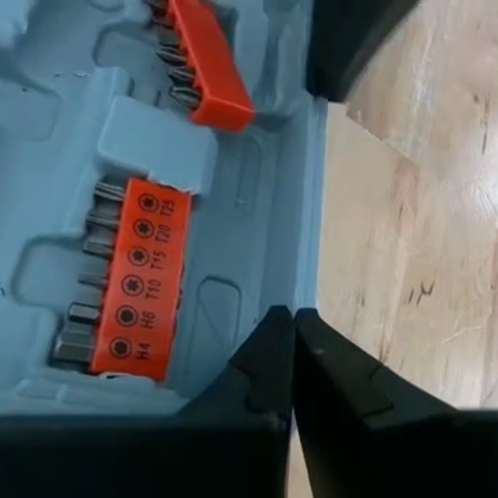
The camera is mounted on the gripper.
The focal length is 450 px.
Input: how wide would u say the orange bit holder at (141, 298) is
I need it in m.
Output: 0.017m
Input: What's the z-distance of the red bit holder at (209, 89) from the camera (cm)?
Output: 12.4cm
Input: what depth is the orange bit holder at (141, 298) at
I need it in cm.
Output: 10.7cm
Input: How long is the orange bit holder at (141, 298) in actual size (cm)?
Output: 4.7cm
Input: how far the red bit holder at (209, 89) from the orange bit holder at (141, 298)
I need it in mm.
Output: 61mm
